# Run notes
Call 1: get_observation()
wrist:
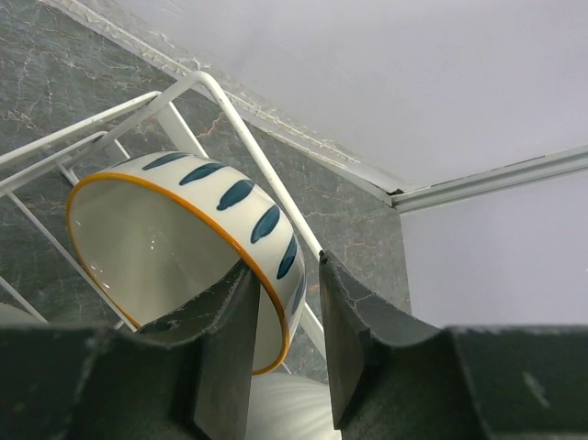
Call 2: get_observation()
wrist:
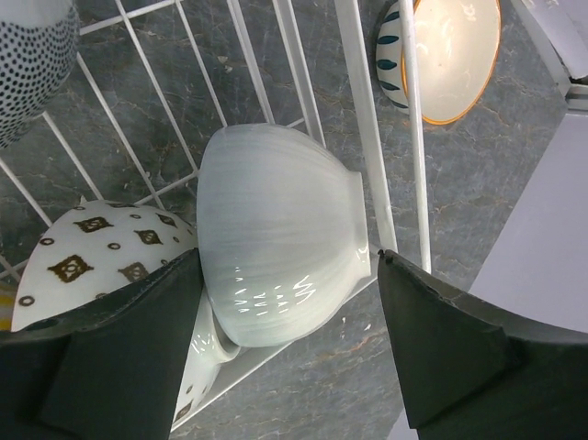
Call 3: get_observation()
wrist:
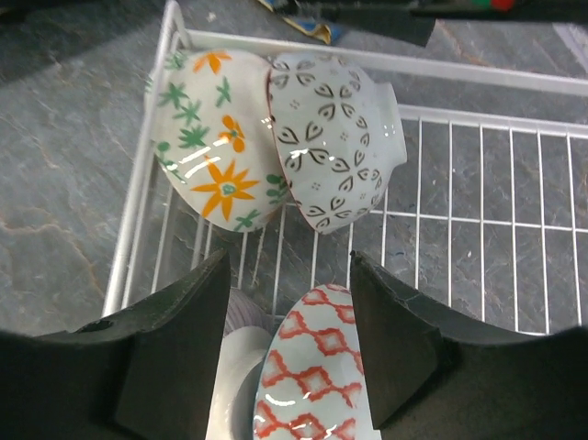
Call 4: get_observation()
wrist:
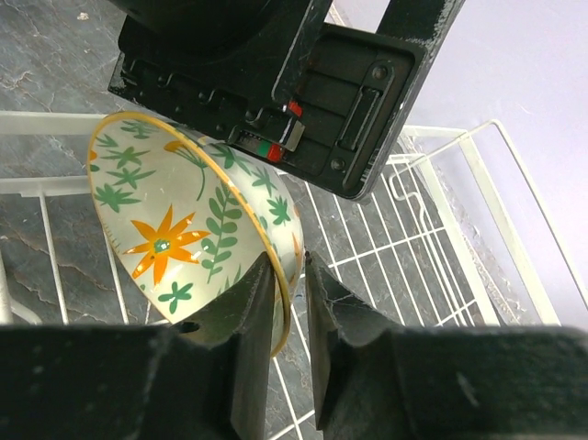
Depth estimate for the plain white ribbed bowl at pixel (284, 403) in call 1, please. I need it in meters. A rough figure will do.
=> 0.18
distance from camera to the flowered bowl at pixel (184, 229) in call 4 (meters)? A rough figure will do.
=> 0.20
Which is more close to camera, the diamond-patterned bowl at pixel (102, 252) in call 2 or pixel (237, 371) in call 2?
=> diamond-patterned bowl at pixel (102, 252) in call 2
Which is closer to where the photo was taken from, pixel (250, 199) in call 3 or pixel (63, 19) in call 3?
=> pixel (250, 199) in call 3
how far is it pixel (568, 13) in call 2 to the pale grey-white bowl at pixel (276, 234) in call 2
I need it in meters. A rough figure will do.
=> 0.46
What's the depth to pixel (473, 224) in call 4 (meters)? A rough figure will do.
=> 0.48
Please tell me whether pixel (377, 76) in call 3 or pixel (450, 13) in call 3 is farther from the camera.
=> pixel (377, 76) in call 3
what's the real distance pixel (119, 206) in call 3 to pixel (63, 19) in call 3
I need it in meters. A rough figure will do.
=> 0.19
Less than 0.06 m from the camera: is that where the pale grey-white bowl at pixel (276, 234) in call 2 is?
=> No
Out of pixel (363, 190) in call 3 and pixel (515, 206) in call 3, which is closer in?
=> pixel (363, 190) in call 3
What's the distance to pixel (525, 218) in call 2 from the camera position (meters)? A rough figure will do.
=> 0.53
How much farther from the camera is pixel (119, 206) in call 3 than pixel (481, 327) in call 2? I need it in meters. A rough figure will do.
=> 0.23
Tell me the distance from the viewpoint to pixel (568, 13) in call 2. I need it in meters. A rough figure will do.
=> 0.39
